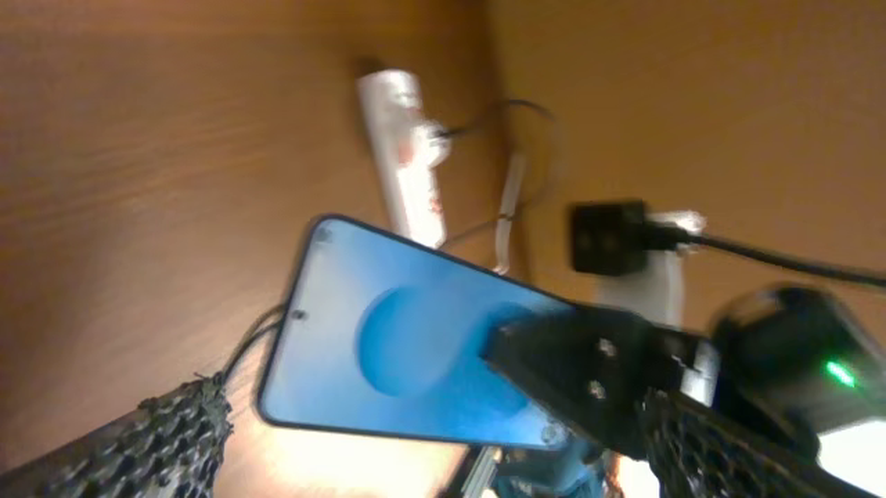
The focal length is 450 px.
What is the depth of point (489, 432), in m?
0.201
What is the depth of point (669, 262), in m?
0.241
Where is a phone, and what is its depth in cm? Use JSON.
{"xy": [377, 371], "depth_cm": 16.8}
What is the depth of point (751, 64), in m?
0.631
